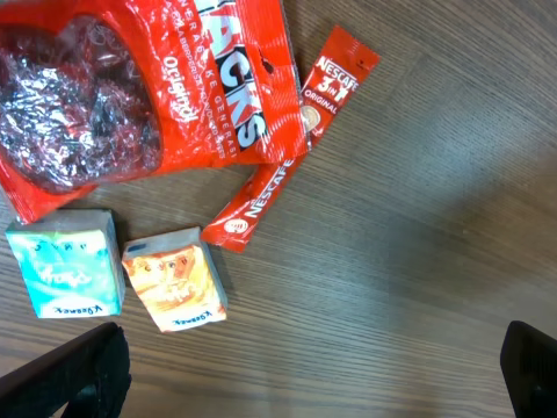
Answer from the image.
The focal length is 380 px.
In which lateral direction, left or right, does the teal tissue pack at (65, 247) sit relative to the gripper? I'm going with left.
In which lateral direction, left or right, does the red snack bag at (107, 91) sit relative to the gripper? I'm going with left.
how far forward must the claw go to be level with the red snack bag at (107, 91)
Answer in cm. 10.0 centimeters.
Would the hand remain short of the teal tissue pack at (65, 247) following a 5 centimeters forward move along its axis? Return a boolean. True
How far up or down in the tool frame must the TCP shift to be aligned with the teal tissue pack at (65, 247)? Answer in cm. Go 4.4 centimeters down.
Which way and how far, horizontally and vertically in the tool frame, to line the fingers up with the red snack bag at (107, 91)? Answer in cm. It's 9.1 centimeters left and 4.7 centimeters up in the gripper's frame.
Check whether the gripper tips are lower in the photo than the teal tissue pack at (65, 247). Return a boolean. True.
